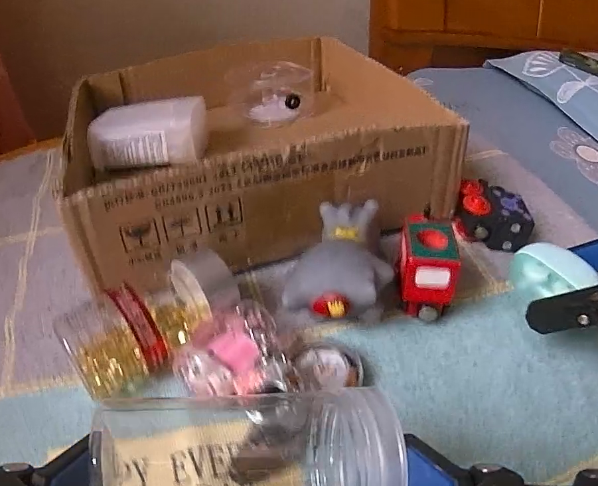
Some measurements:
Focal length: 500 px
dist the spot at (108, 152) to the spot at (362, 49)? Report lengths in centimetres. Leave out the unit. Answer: 85.1
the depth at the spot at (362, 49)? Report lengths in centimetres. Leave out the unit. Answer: 106.5
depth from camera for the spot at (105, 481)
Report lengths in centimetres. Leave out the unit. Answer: 10.5
